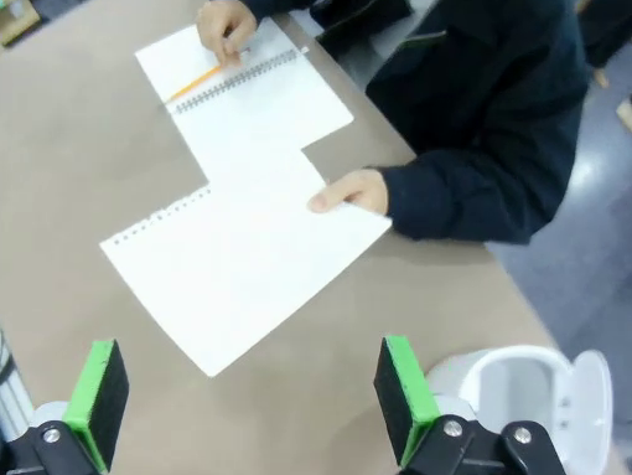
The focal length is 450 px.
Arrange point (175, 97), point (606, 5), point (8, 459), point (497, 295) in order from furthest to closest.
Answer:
1. point (606, 5)
2. point (175, 97)
3. point (497, 295)
4. point (8, 459)

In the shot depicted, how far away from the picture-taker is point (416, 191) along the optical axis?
48.6 cm

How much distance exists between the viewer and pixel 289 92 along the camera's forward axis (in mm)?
599

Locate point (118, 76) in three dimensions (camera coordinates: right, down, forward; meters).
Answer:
(-0.293, -0.243, 0.598)

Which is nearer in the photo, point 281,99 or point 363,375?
point 363,375

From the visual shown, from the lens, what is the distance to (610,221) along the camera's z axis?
155.5cm

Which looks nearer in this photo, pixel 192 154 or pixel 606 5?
pixel 192 154

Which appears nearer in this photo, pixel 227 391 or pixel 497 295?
pixel 227 391

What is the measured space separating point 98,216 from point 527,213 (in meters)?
0.54

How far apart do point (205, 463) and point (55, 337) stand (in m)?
0.24

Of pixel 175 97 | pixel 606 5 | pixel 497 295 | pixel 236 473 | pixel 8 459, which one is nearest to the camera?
pixel 8 459

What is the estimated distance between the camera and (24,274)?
0.51 m

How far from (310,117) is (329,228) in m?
0.18

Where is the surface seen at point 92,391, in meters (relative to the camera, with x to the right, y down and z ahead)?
(-0.058, 0.040, 0.102)

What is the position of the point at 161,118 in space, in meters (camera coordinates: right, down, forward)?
(-0.211, -0.165, 0.579)

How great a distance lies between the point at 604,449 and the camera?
0.855ft

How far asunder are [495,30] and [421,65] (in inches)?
4.88

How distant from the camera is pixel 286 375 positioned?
492 millimetres

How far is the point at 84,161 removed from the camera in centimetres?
55.6

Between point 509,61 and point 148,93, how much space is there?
0.48 m

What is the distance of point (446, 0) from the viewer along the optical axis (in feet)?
1.55

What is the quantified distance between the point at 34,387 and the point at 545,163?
0.68 m

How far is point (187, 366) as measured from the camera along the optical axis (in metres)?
0.49
